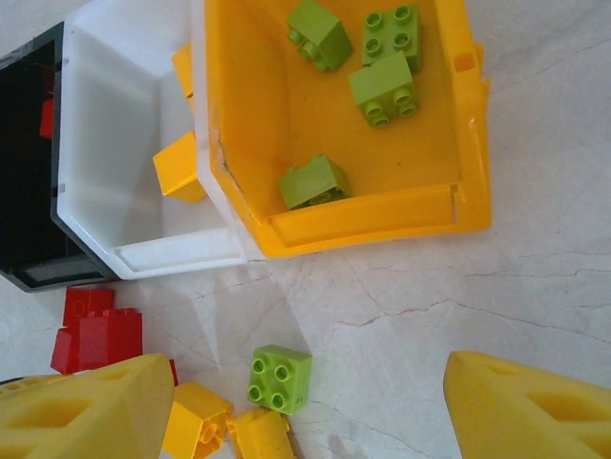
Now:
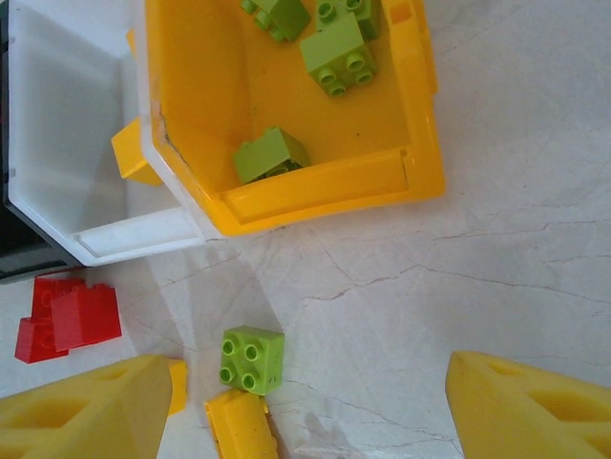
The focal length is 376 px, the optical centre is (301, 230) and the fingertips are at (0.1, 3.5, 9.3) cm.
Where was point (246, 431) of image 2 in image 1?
[270, 450]
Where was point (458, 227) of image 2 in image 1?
[490, 265]
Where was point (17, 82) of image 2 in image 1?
[69, 101]
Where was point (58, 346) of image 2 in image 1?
[91, 357]
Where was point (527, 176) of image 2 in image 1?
[561, 222]
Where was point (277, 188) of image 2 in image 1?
[324, 215]
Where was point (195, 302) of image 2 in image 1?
[224, 318]
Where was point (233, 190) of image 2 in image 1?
[280, 215]
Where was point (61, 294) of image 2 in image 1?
[94, 305]
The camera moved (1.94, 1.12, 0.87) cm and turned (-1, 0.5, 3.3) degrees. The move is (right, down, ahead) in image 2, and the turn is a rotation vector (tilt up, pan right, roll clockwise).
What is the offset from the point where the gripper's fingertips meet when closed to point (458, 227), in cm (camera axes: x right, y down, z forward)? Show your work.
In image 1: (490, 265)
Lens distortion: small
Without the rotation = (490, 265) rotated by (1, -0.5, -3.3) degrees = (487, 247)
Shift in x = 487 - 458 = 29 px
Pixels from centre = 487 - 301 = 186 px
Depth = (focal length * move right - pixels from centre * move ahead) / shift = (376 * 1.94 - 186 * 0.87) / 29 = (729.44 - 161.82) / 29 = 567.62 / 29 = 19.6 cm
Right of the camera = (x - centre x) * depth / focal length = (458 - 301) * 19.6 / 376 = 8.2 cm
Down from the camera = (y - centre y) * depth / focal length = (227 - 230) * 19.6 / 376 = -0.2 cm
Offset = (right, down, depth) - fingertips = (8.2, -0.2, 19.6) - (0.1, 3.5, 9.3) = (8.1, -3.7, 10.3) cm
Is that point where the fingertips would close? no
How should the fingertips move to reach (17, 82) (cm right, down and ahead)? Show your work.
In image 1: (69, 101)
Lens distortion: small
Without the rotation = (69, 101) rotated by (1, -0.5, -3.3) degrees = (56, 107)
Shift in x = 56 - 17 = 39 px
Pixels from centre = 56 - 301 = -245 px
Depth = (focal length * move right - pixels from centre * move ahead) / shift = (376 * 1.94 - (-245) * 0.87) / 39 = (729.44 - (-213.15)) / 39 = 942.59 / 39 = 24.2 cm
Right of the camera: about -18.5 cm
Down from the camera: about -9.6 cm
Offset = (right, down, depth) - fingertips = (-18.5, -9.6, 24.2) - (0.1, 3.5, 9.3) = (-18.6, -13.1, 14.9) cm
Is that point where the fingertips would close? no
